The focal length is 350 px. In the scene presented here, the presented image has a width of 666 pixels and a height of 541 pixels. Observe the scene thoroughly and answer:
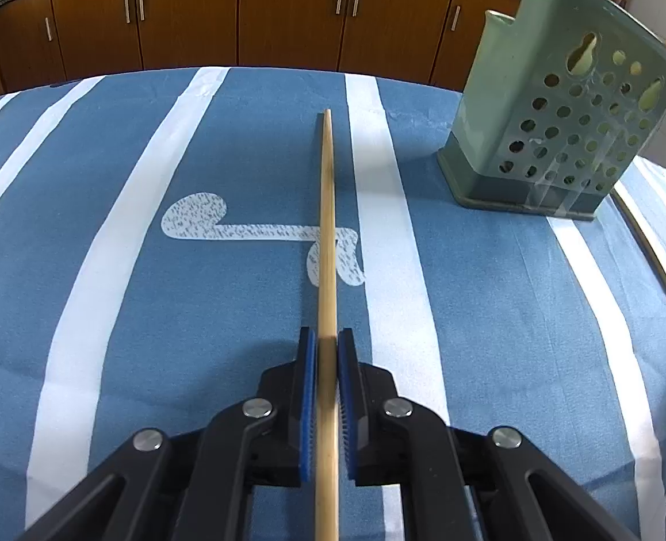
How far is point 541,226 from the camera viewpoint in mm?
199

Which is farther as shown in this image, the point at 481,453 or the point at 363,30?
the point at 363,30

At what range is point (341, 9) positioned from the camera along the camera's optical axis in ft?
3.254

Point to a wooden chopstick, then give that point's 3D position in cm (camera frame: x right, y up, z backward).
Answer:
(326,224), at (-0.3, 2.1, -16.2)

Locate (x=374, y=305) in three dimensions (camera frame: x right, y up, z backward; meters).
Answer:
(0.018, -0.015, -0.148)

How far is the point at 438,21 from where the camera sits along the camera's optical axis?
1037mm

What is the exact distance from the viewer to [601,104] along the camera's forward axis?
135 mm

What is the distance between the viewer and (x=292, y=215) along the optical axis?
6.84 inches

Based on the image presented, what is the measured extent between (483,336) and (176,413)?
0.129 m

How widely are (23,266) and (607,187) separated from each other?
1.194ft

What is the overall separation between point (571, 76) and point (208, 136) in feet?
0.706

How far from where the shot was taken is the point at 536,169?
0.579 feet

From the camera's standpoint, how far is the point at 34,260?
5.25 inches

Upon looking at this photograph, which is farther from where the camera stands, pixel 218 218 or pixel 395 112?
pixel 395 112

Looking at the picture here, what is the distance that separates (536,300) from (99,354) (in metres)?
0.204

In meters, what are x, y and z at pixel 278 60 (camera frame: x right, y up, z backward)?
(-0.202, 0.780, -1.137)

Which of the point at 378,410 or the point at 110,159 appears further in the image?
the point at 110,159

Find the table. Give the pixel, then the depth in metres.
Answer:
(38, 224), 0.146 metres

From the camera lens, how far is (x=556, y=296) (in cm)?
16.5

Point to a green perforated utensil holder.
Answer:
[562,109]
